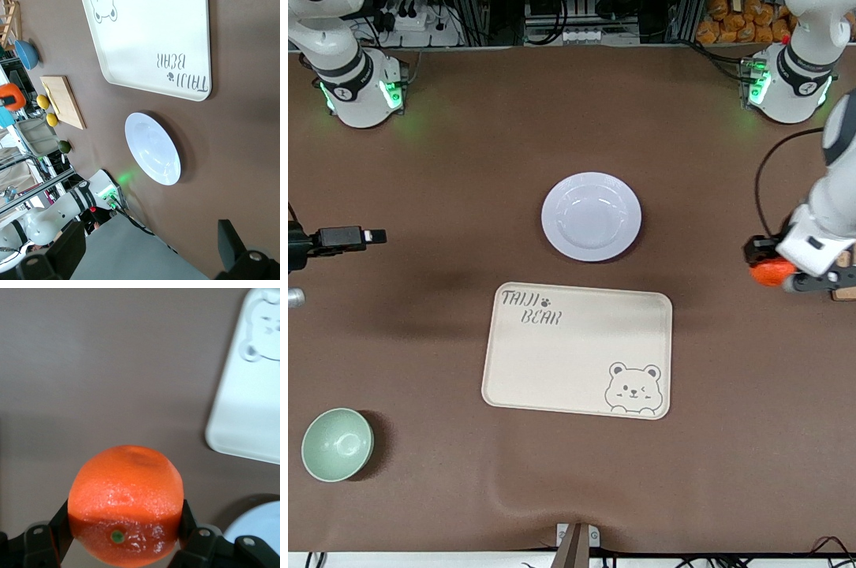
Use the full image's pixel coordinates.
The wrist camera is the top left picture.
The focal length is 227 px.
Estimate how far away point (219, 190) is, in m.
0.53
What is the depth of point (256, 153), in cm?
40.6
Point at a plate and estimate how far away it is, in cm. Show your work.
Pixel: (152, 148)
Edge pixels: (130, 114), (175, 182)
Apparent size = √((175 − 130)² + (182 − 114)²) = 82 px
True size ≈ 21.6 cm
Depth = focal length × true size ÷ apparent size = 227 × 21.6 ÷ 82 = 59.8 cm
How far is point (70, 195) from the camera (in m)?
0.99
